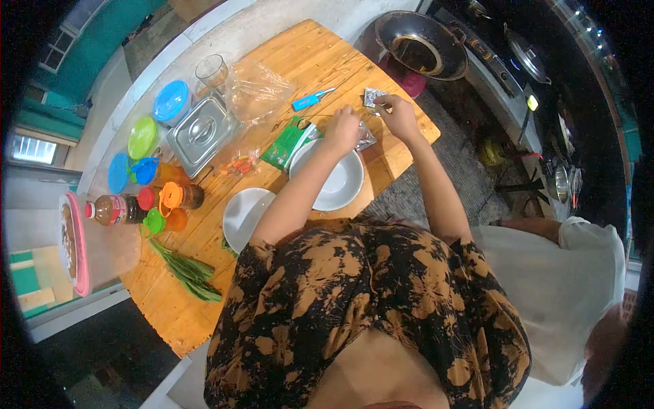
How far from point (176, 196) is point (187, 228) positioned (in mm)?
146

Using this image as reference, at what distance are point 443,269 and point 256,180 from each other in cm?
44.3

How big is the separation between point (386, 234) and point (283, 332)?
17.6 cm

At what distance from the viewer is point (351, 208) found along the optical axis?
0.511 m

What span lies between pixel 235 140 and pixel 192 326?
563 millimetres

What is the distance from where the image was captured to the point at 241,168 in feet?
1.601

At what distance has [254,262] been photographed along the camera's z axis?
0.286 m

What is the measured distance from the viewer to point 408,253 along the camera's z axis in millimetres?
234

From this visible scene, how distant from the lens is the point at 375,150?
0.513 m

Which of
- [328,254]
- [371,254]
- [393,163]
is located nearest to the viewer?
[328,254]

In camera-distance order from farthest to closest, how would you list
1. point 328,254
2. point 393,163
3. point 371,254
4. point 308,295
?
point 393,163 > point 371,254 > point 328,254 > point 308,295

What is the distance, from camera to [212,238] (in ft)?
1.625

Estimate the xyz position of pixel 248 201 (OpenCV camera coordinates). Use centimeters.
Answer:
(-18.3, -1.5, 46.6)

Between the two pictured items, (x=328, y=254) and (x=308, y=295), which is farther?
(x=328, y=254)

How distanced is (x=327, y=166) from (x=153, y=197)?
434mm

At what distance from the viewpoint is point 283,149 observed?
47.5cm

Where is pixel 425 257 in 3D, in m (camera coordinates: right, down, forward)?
(0.116, 0.059, 0.221)

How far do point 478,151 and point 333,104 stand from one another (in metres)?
1.421

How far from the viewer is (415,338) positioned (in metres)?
0.169

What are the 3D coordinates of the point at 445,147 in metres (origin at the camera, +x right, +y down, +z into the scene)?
(0.897, -0.454, 1.362)

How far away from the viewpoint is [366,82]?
0.509 metres

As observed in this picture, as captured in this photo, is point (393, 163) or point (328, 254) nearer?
point (328, 254)
